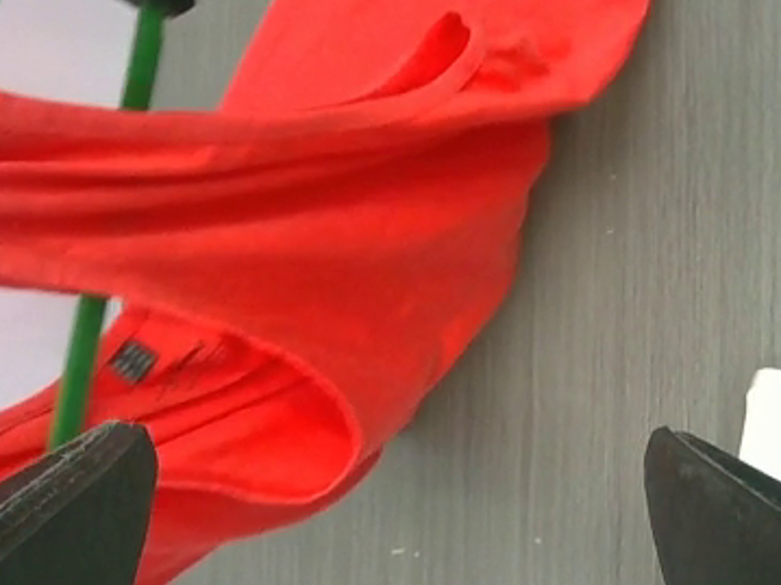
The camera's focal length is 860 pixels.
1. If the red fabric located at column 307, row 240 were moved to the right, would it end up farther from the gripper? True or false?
False
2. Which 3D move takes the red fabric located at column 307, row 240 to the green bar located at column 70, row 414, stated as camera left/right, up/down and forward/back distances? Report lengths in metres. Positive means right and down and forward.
-0.081, +0.069, -0.047
